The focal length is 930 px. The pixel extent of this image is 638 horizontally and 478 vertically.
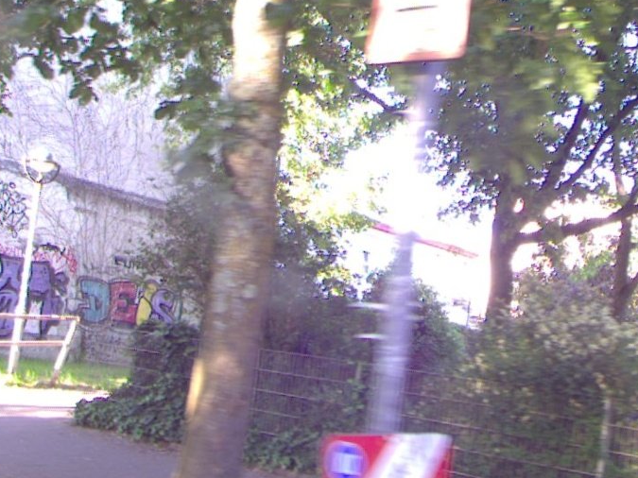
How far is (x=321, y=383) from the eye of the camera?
1028 centimetres

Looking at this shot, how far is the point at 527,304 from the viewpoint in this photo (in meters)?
8.55

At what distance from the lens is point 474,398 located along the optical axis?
26.2 feet

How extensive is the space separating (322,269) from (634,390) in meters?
3.96

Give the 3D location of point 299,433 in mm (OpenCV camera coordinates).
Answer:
(-174, 1811, 8976)

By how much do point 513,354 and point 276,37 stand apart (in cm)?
476

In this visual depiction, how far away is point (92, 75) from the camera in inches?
274

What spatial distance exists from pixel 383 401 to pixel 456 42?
6839 millimetres

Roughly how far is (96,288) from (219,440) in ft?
43.1

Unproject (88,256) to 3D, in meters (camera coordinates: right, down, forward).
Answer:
(-5.23, 0.41, 21.99)

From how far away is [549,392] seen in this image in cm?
750

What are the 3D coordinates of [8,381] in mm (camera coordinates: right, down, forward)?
(-4728, 2118, 14687)

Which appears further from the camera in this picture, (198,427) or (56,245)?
(56,245)

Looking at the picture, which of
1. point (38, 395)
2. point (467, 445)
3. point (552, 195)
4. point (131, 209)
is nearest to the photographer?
point (467, 445)

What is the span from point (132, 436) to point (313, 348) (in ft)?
7.47

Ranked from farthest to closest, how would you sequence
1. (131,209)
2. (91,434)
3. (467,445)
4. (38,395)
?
(131,209), (38,395), (91,434), (467,445)

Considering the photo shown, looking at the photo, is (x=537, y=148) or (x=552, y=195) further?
(x=552, y=195)

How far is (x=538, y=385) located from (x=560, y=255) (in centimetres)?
638

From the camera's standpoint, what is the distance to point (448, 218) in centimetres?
1456

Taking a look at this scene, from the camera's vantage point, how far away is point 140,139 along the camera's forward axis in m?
23.2

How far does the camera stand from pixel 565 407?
7483 mm

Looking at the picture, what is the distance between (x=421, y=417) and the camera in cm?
1016

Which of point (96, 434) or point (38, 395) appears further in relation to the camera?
point (38, 395)
